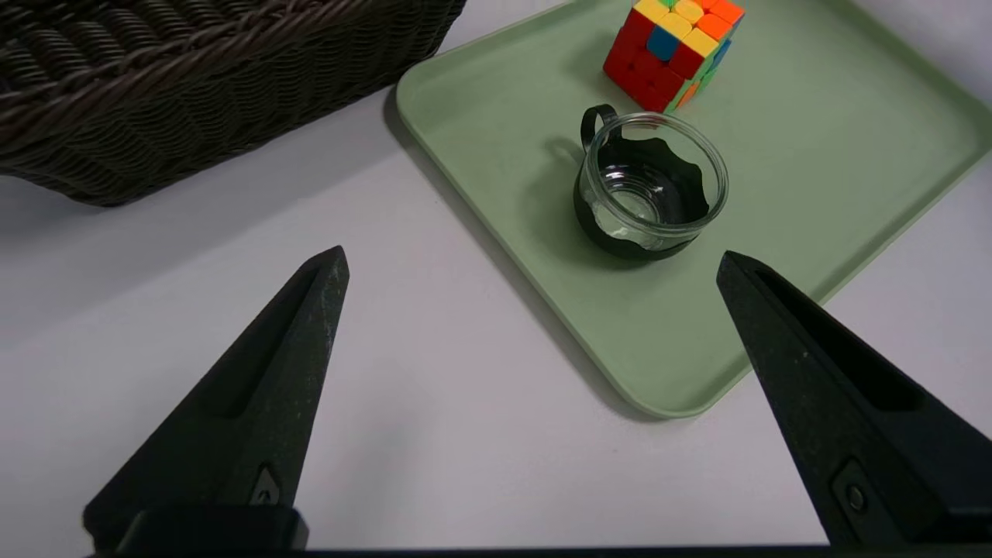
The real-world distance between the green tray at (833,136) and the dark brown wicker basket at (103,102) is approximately 426 mm.
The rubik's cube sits 305 mm from the camera.
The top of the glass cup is 52 mm above the table.
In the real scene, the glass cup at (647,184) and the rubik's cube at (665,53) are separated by 84 mm, point to point.
